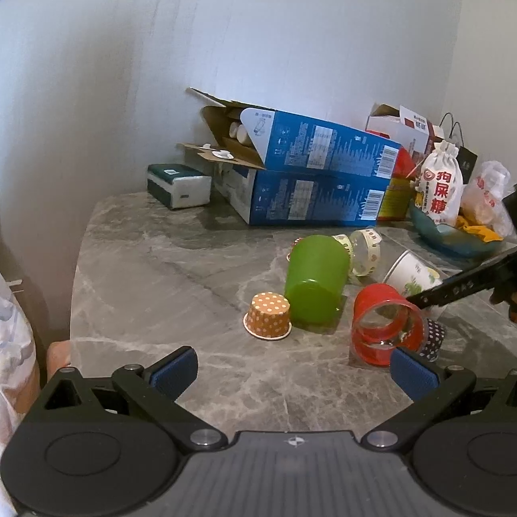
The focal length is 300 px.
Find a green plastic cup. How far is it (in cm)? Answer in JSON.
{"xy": [318, 266], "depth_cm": 30.6}
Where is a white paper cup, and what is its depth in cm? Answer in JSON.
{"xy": [409, 275], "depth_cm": 32.7}
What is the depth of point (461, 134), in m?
0.91
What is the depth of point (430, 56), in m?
0.78
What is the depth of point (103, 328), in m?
0.24
